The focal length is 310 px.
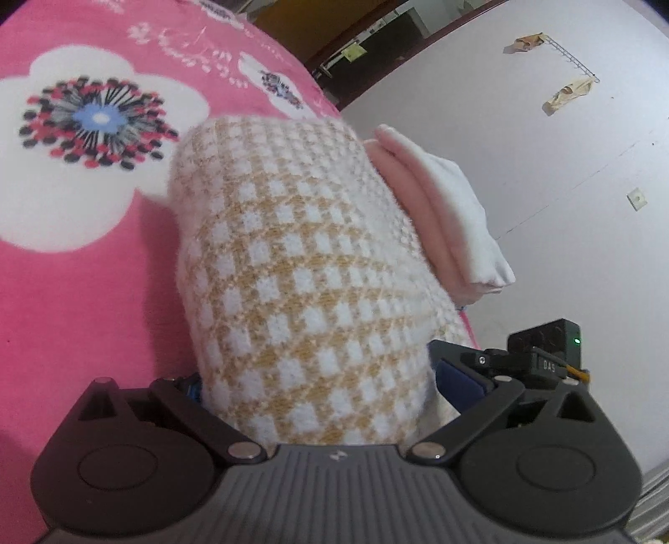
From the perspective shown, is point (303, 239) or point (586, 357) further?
point (586, 357)

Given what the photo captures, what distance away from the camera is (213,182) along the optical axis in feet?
0.399

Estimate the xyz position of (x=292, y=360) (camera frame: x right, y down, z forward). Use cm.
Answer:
(-1.5, 2.4, 10.0)

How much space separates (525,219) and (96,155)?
4.726ft

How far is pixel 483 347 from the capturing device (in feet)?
4.150

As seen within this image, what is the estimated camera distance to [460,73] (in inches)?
53.10

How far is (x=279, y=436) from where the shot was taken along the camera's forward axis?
91 mm

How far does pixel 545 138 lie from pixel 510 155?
212mm

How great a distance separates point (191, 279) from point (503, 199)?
1.441m

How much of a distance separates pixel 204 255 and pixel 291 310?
0.131 ft

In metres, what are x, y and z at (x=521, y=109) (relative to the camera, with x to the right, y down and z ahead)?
(0.911, -0.875, 1.166)

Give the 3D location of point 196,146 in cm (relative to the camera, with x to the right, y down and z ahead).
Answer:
(-6.8, -6.8, 13.0)

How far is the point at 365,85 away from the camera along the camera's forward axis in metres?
1.694

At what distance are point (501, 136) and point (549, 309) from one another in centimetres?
84.1

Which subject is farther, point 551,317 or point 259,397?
point 551,317

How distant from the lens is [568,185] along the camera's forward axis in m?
1.052

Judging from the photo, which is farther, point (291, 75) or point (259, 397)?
point (291, 75)

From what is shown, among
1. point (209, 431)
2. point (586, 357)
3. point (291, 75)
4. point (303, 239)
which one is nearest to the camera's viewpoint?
point (209, 431)

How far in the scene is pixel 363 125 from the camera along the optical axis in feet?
5.548

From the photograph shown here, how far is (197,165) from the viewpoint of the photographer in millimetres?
126

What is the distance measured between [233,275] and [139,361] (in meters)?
0.069

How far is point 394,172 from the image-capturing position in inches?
17.68

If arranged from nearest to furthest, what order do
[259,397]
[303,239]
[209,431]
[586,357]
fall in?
[209,431] → [259,397] → [303,239] → [586,357]
